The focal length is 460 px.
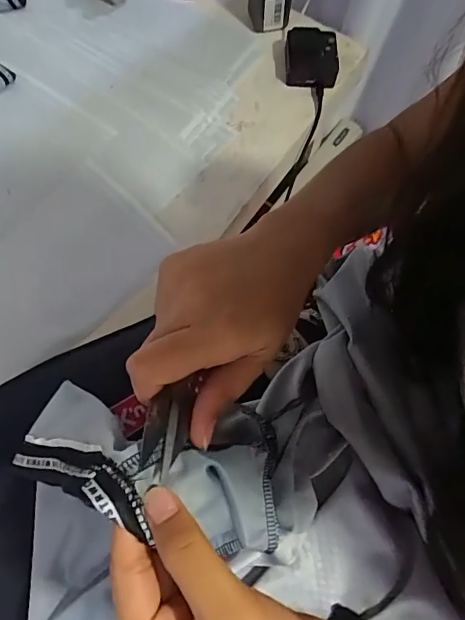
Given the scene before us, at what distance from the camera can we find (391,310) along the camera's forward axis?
1.144 ft

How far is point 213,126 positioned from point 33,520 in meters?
0.517

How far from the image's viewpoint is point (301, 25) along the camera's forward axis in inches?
25.93

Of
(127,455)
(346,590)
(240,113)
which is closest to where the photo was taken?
(127,455)

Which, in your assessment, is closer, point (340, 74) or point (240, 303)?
point (240, 303)

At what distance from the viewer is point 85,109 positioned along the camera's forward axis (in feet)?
2.037

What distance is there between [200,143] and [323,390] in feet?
1.356

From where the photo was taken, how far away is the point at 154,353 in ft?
0.684

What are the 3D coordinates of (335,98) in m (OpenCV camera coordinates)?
(0.150, -0.307, 0.676)

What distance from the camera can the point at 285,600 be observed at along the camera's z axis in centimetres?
30.3

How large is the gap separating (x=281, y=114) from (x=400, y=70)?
0.771 feet

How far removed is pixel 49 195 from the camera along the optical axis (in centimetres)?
56.7

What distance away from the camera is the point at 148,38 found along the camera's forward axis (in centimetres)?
70.2

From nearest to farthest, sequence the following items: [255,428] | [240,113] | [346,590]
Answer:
[255,428] < [346,590] < [240,113]

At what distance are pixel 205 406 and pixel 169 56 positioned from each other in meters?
0.664

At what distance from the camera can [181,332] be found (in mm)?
216

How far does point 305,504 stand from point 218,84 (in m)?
0.566

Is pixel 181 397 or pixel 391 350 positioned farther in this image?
pixel 391 350

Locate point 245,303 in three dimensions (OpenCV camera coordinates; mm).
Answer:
(6, -3, 223)

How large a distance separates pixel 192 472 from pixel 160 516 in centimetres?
2.4

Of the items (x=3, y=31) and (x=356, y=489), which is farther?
(x=3, y=31)

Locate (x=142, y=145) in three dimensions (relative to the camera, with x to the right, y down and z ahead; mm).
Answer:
(-118, -216, 610)

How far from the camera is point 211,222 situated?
1.947 ft
